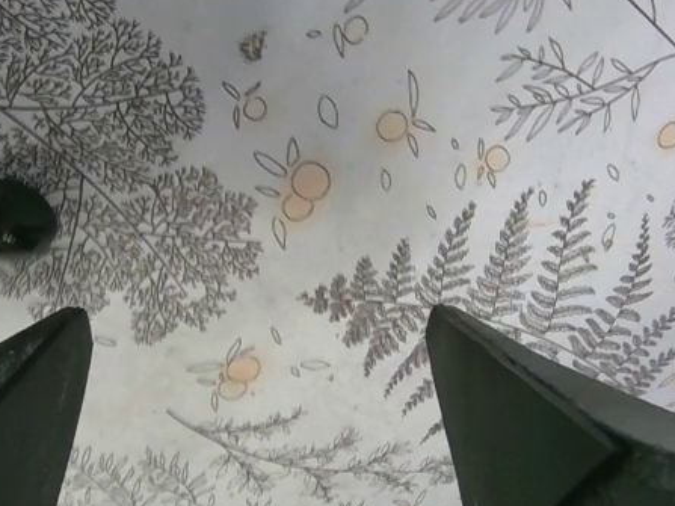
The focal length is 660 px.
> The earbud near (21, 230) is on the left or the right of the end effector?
left
